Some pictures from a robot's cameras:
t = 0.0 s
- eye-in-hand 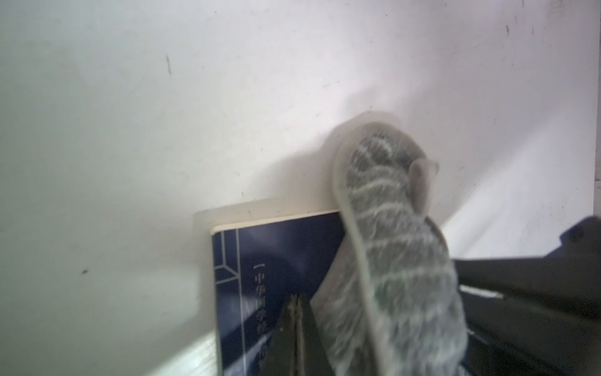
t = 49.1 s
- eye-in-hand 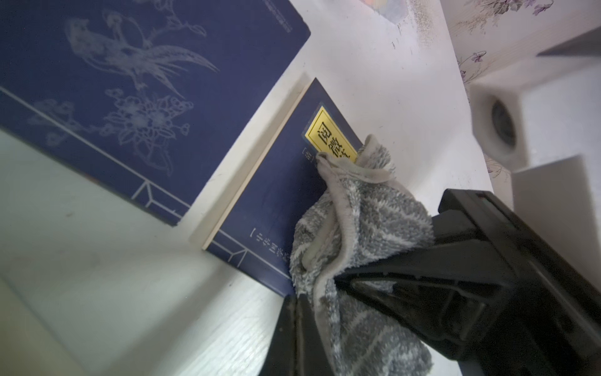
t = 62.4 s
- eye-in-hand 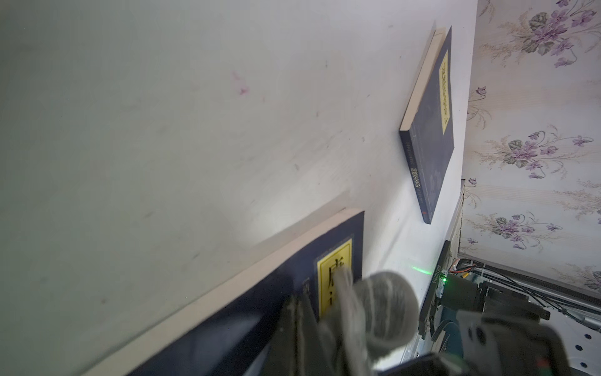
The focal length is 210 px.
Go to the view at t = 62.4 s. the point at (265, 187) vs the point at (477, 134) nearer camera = the point at (265, 187)
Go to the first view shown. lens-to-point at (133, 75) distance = 6.3 cm
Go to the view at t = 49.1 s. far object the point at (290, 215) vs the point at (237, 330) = the point at (290, 215)
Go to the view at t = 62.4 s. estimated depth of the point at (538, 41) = 42.2 cm
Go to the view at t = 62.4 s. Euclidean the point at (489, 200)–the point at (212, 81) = 81.4 cm
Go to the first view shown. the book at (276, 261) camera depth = 8.4 cm
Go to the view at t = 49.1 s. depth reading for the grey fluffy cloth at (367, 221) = 11.3 cm
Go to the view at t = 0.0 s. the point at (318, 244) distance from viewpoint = 9.4 cm
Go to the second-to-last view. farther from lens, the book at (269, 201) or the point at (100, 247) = the book at (269, 201)
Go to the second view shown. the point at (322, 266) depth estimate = 11.5 cm
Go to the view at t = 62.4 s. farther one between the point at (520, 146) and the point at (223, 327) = the point at (520, 146)
